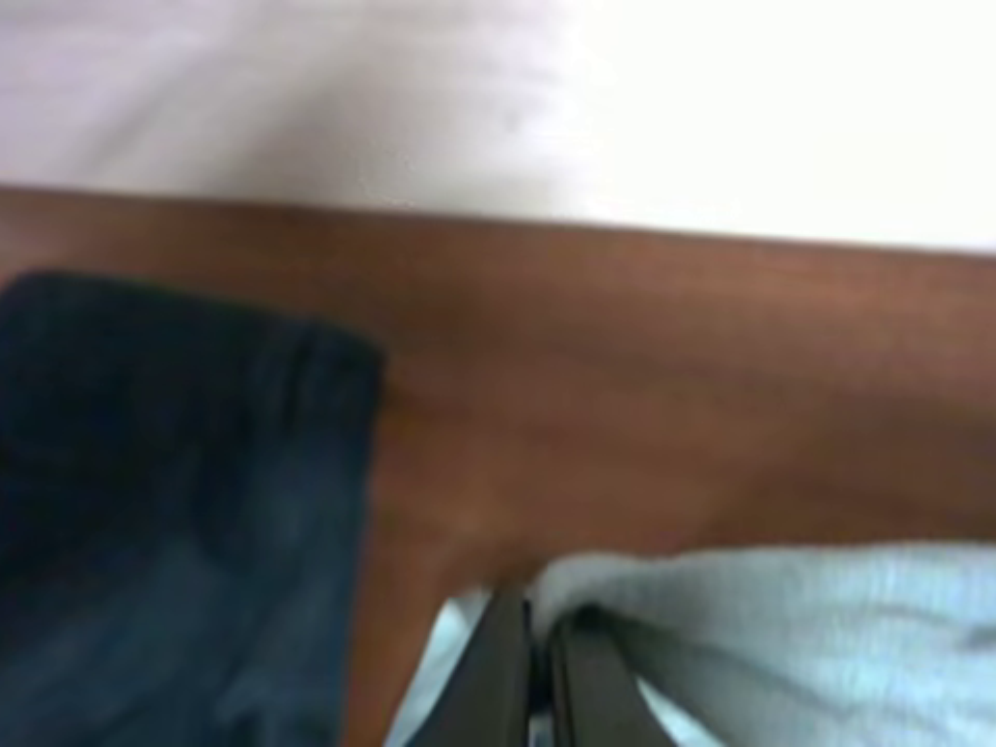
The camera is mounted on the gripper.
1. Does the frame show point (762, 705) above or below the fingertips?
below
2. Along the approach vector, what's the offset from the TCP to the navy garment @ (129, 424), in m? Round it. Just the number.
0.17
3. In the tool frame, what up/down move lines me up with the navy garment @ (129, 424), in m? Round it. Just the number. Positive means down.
0.07
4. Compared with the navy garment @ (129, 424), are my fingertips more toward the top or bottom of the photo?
bottom
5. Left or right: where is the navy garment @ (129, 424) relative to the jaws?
left
